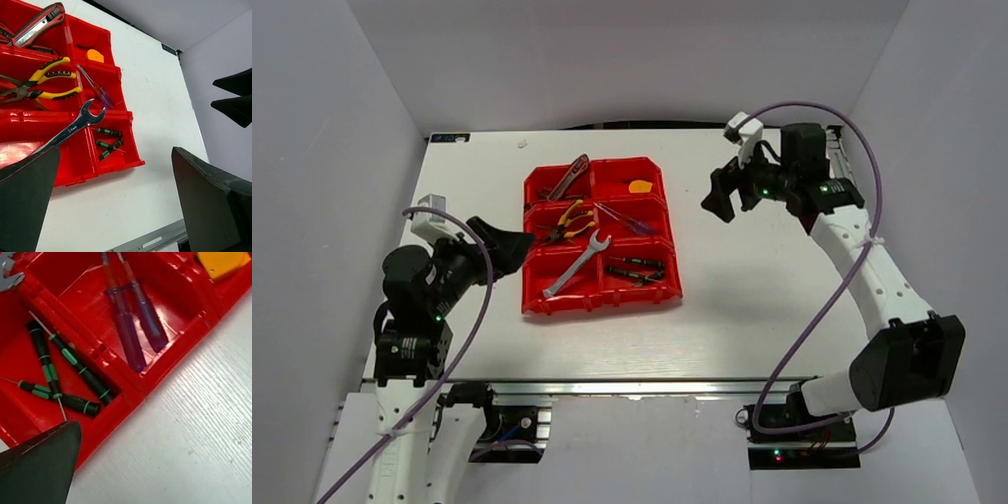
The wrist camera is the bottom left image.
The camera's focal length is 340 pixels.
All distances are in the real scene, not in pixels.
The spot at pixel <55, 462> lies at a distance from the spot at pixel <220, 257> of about 34.4 centimetres.
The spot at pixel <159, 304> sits 41.2 centimetres from the camera.
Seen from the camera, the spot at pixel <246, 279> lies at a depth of 36.5 centimetres.
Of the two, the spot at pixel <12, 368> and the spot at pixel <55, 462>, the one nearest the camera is the spot at pixel <55, 462>.
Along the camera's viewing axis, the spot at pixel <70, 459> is 14.3 centimetres out.
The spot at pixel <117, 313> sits 37.6 centimetres from the camera.
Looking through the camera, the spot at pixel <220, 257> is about 39.1 centimetres away.
